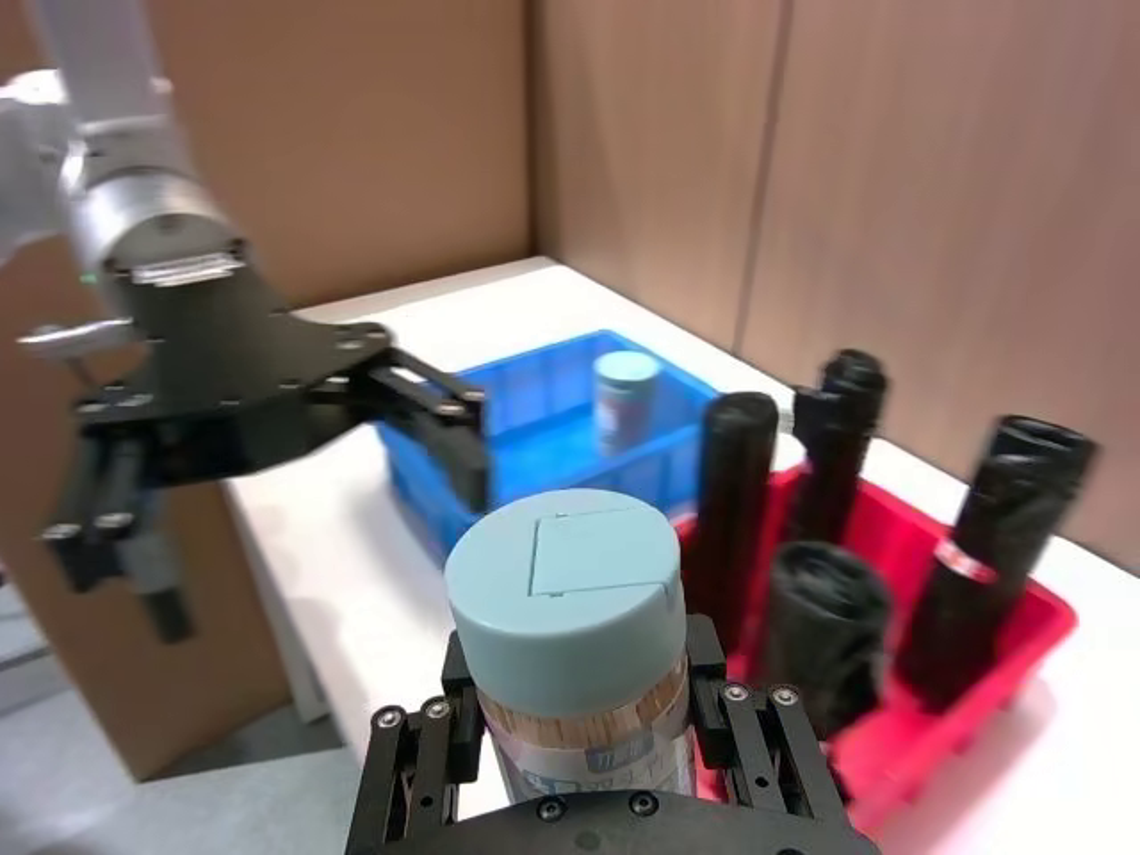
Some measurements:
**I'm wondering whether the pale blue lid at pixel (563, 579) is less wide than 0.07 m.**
yes

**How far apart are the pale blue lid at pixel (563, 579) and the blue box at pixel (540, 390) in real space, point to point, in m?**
around 0.497 m

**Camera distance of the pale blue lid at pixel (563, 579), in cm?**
around 12.8 cm

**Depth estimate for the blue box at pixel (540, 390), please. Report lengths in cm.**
around 62.0 cm

